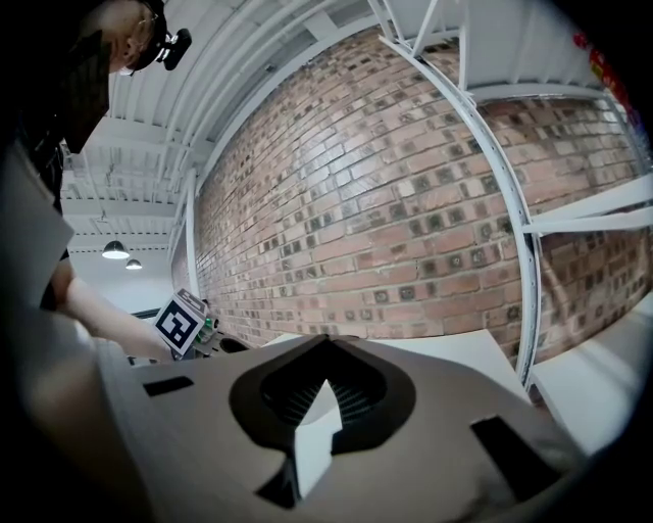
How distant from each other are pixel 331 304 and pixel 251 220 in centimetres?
67.7

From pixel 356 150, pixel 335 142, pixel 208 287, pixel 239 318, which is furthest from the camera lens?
pixel 208 287

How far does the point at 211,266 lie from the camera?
1.30m

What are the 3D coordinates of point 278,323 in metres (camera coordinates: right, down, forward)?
(-0.263, 0.340, 0.760)

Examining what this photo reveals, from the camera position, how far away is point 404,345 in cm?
39.5

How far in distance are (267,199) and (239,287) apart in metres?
0.63

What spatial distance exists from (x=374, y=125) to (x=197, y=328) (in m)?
0.73

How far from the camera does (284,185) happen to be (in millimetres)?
687

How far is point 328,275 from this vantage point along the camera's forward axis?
576 millimetres

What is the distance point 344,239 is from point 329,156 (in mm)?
342

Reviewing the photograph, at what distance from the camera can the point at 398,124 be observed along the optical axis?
396 millimetres

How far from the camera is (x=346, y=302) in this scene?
1.770 ft

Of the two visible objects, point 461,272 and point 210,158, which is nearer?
point 461,272

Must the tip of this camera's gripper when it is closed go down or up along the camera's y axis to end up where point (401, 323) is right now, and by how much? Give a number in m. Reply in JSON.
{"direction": "down", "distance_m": 0.149}

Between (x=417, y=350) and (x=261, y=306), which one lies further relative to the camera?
(x=261, y=306)

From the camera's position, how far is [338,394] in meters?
0.09

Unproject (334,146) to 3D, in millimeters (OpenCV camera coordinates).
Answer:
(25, -446, 532)

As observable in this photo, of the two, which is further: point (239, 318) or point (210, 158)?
point (210, 158)

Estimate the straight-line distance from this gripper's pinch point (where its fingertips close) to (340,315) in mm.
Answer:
479

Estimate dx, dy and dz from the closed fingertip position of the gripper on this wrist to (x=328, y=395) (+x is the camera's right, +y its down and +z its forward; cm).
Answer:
(0.8, 25.3, 17.2)

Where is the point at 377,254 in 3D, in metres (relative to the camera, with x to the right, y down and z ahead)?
(0.156, -0.013, 0.474)

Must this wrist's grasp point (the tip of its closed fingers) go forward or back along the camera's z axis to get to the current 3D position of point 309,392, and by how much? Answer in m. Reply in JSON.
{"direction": "back", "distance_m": 0.023}

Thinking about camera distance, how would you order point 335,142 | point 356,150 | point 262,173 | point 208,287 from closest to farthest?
point 356,150, point 335,142, point 262,173, point 208,287

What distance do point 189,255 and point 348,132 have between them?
1839mm

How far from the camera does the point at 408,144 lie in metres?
0.39

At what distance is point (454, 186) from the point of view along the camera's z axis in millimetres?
337

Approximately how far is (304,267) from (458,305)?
0.56m
